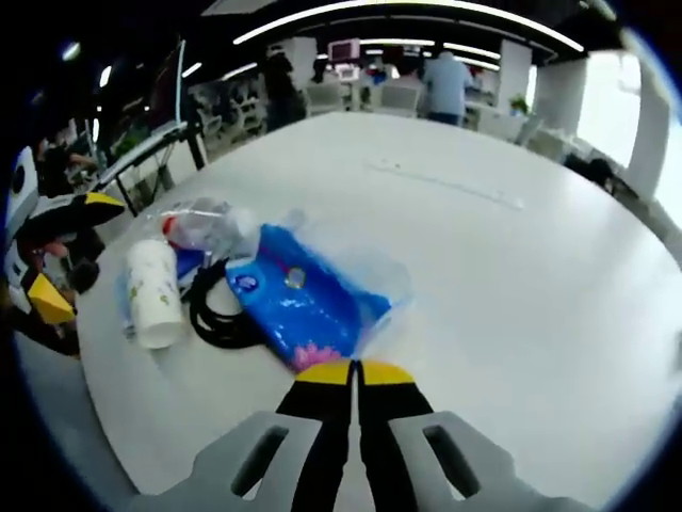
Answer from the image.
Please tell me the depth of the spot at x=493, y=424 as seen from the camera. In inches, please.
Maybe 4.2 in.
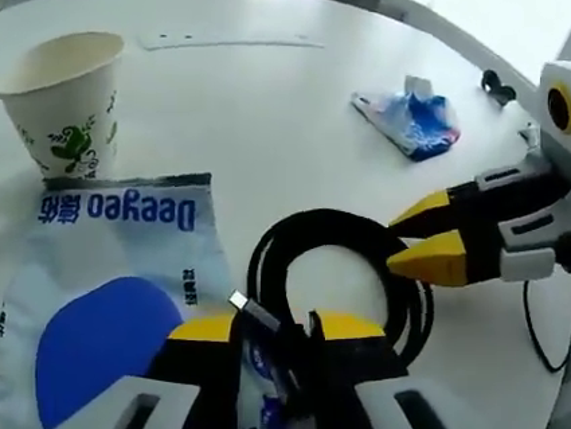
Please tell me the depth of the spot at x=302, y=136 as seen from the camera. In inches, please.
Maybe 9.2 in.
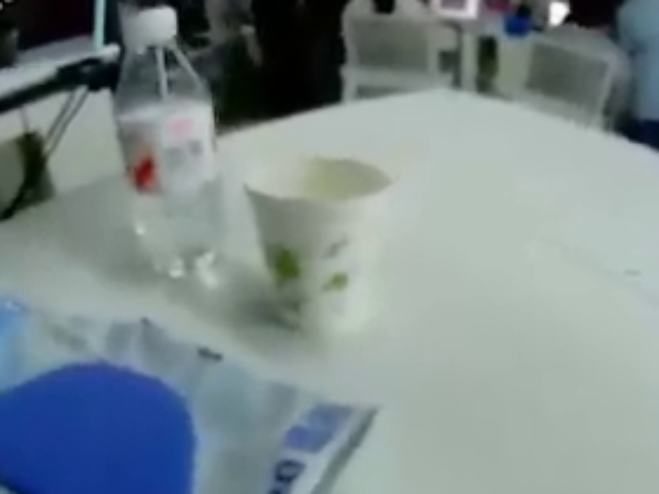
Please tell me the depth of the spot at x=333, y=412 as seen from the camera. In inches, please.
Maybe 6.5 in.
